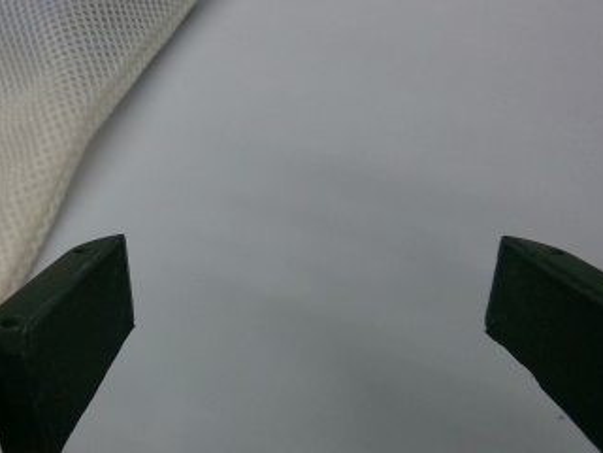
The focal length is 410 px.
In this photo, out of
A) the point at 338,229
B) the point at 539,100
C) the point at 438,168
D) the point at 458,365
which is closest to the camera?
the point at 458,365

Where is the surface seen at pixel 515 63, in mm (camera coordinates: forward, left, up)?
(223, -112, 86)

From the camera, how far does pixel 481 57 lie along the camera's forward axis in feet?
0.737

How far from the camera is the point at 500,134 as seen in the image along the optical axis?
0.193m

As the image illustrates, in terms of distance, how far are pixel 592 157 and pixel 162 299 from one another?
0.191 meters

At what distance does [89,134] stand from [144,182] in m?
0.033

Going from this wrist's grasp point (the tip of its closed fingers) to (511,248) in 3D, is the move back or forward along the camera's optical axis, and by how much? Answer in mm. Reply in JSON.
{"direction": "back", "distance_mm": 23}

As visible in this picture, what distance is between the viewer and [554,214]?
17.0 cm

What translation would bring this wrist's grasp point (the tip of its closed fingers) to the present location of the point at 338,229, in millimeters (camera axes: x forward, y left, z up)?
(47, -13, 5)

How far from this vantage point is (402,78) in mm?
213

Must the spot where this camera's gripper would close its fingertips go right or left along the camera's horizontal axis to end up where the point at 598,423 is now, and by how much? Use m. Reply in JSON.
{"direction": "right", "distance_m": 0.049}

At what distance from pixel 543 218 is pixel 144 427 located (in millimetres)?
163

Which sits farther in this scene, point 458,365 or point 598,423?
point 458,365

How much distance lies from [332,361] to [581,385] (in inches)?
2.77

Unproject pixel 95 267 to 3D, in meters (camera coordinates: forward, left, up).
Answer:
(0.075, 0.039, -0.008)

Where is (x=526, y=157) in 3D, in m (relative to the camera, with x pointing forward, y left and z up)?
(0.186, -0.098, 0.030)

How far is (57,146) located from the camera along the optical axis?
0.535 ft

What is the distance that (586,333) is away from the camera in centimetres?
7.4

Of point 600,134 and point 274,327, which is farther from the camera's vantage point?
point 600,134

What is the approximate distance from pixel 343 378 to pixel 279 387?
0.80 inches

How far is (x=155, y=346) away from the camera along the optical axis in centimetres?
13.1

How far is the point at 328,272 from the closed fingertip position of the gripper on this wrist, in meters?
0.038

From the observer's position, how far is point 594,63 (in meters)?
0.226

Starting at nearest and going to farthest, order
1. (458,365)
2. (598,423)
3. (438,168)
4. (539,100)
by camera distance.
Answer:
(598,423) < (458,365) < (438,168) < (539,100)

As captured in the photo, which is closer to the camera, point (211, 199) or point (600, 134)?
point (211, 199)

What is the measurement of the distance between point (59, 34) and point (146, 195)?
0.309 feet

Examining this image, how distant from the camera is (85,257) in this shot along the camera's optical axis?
77 mm
